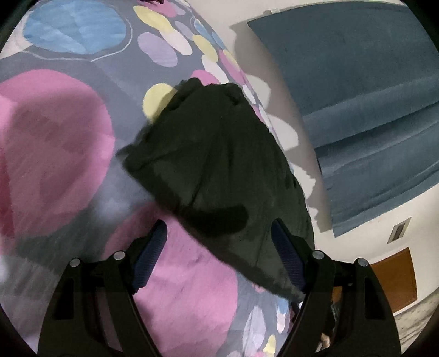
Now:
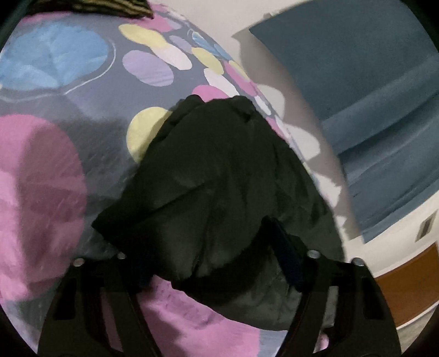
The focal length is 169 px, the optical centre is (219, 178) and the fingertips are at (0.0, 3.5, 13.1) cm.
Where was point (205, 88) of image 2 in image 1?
[202, 72]
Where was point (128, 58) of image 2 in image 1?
[142, 38]
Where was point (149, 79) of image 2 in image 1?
[158, 59]
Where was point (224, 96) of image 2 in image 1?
[218, 82]
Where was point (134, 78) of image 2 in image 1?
[147, 57]
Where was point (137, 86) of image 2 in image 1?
[149, 64]
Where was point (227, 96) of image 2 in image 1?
[220, 83]
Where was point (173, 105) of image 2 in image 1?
[177, 84]
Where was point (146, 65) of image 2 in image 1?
[156, 47]
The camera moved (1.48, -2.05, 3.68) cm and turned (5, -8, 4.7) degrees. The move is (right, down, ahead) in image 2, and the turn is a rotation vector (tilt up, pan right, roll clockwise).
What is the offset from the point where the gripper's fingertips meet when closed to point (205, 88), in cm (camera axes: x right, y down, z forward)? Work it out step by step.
Match in image 1: (202, 72)
Lens distortion: too large to triangulate
Depth ≈ 25.3 cm
Right of the camera ≈ -2.2 cm
Down from the camera ≈ -15.1 cm
Offset = (right, down, depth) - fingertips = (-2.2, -15.1, 25.3) - (0.0, 3.5, 13.1) = (-2.2, -18.6, 12.2) cm
If I closed now, would that point be between the fingertips? no
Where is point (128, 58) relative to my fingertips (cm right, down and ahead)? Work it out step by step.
Match in image 1: (142, 38)
Lens distortion: too large to triangulate
Depth ≈ 14.4 cm
Right of the camera ≈ -11.0 cm
Down from the camera ≈ -14.6 cm
Offset = (right, down, depth) - fingertips = (-11.0, -14.6, 14.4) - (0.0, 3.5, 13.1) = (-11.0, -18.1, 1.3) cm
If I closed now, would that point be between the fingertips? no
